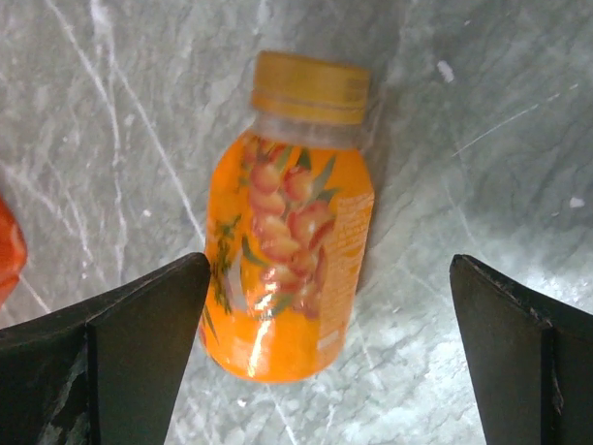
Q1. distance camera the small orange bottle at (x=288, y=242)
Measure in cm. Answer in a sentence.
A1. The camera sees the small orange bottle at (x=288, y=242) at a depth of 14.1 cm.

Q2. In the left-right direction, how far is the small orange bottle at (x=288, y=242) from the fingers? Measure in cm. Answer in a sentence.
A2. Measured left/right from the fingertips, the small orange bottle at (x=288, y=242) sits 1.4 cm left.

